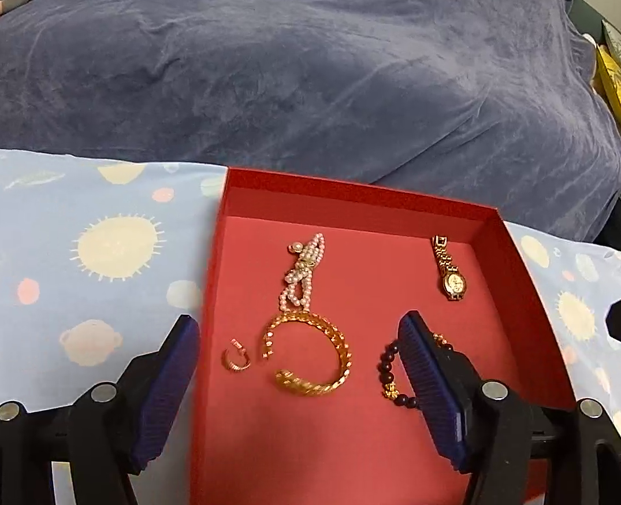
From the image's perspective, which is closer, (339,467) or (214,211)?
(339,467)

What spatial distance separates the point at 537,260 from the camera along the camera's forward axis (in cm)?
35.4

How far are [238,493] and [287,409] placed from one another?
0.059 meters

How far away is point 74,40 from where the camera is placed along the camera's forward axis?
1.722 feet

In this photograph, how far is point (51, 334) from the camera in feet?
0.596

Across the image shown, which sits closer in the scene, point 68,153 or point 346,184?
point 346,184

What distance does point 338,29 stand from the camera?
0.678m

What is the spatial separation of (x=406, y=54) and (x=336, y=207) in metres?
0.601

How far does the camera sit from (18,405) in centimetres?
6.3

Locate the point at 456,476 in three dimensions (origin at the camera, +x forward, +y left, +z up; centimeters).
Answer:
(18.8, -9.6, -14.9)

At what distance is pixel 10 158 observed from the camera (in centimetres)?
25.8

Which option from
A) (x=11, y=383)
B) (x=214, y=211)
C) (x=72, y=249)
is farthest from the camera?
(x=214, y=211)

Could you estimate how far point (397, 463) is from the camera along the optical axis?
7.48 inches

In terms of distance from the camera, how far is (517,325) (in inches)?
10.06

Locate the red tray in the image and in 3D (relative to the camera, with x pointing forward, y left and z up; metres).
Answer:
(360, 478), at (0.180, -0.030, -0.134)

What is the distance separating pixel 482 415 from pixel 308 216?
231mm

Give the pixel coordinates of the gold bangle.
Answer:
(310, 359)

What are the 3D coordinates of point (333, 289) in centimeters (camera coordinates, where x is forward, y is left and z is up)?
(26.3, -1.7, -2.7)

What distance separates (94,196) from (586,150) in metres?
1.145
